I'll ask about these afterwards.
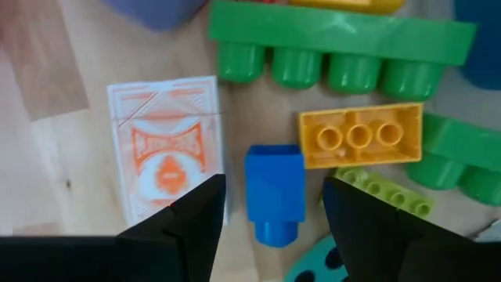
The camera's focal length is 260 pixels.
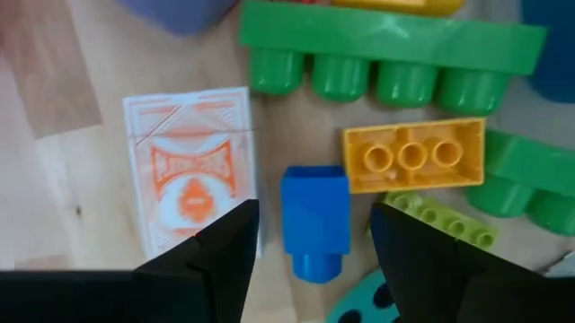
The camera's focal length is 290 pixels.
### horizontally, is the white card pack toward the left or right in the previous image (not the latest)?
Left.

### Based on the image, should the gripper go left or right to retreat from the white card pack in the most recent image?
Right.

